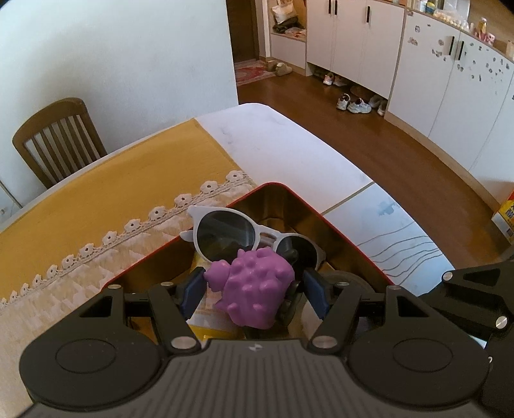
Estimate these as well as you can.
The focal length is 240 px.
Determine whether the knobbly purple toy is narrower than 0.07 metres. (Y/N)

Y

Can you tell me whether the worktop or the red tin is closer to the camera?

The red tin is nearer.

